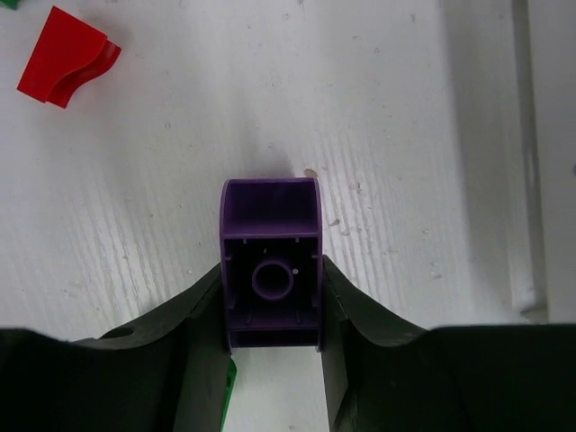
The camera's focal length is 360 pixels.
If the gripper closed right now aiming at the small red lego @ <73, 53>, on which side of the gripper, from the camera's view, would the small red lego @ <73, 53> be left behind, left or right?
left
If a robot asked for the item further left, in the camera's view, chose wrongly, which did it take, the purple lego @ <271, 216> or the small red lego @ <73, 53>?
the purple lego
